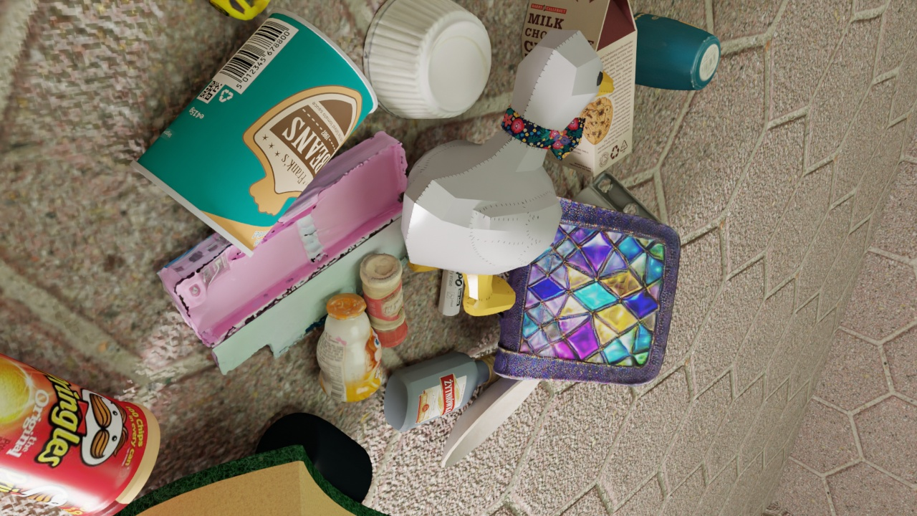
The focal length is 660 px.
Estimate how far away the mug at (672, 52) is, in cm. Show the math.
Endpoints: (636, 52), (720, 52)
True size: about 10.4 cm
Size in the image = 720 - 636 = 84 px
Distance = focal length * true size / size in the image = 660 * 10.4 / 84 = 81.7 cm
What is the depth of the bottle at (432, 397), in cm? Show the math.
Endpoints: (383, 408), (493, 362)
True size: about 14.3 cm
Size in the image = sqrt((493 - 383)^2 + (408 - 362)^2) = 119 px
Distance = focal length * true size / size in the image = 660 * 14.3 / 119 = 79.3 cm
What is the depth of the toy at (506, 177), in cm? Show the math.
Endpoints: (578, 30), (429, 266)
True size: about 25.1 cm
Size in the image = sqrt((578 - 429)^2 + (266 - 30)^2) = 279 px
Distance = focal length * true size / size in the image = 660 * 25.1 / 279 = 59.4 cm
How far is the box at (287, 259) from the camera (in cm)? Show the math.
Endpoints: (176, 308), (407, 163)
True size: about 24.4 cm
Size in the image = sqrt((407 - 176)^2 + (308 - 163)^2) = 273 px
Distance = focal length * true size / size in the image = 660 * 24.4 / 273 = 59.0 cm
